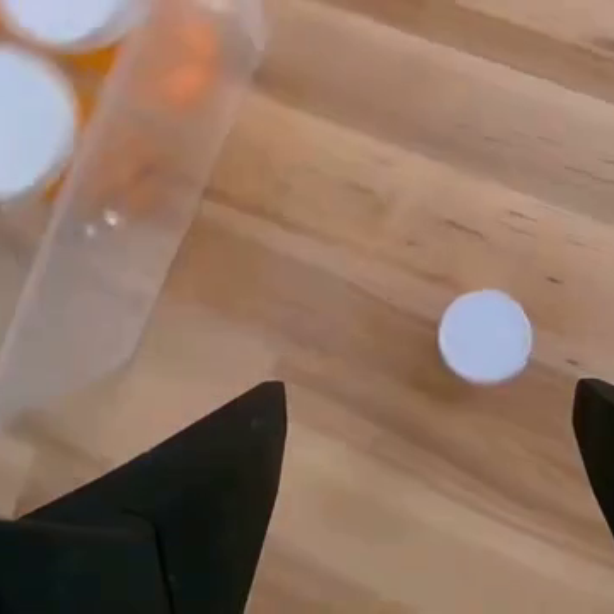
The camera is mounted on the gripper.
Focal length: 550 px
Depth-wise, along the approach, the white cap seen at (485, 331) lies in front of the fingers by five centimetres.
The off-center distance of the white cap seen at (485, 331) from the gripper centerline is two centimetres right.
